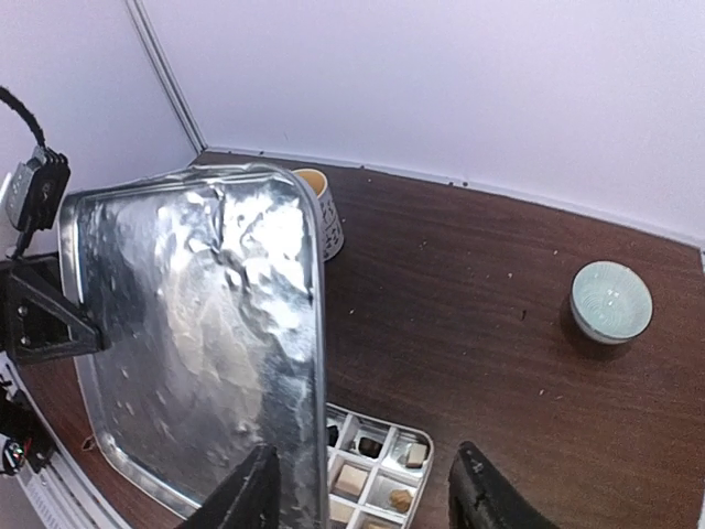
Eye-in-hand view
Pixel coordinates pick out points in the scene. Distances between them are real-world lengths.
The distance from the spot at column 353, row 247 to the spot at column 485, row 42 is 367 mm.
The distance from the spot at column 604, row 421 to the spot at column 550, row 245 is 271 mm.
The distance from the spot at column 610, row 179 to the spot at column 559, row 471 is 439 mm.
The spot at column 559, row 471 sits 319 mm from the camera.
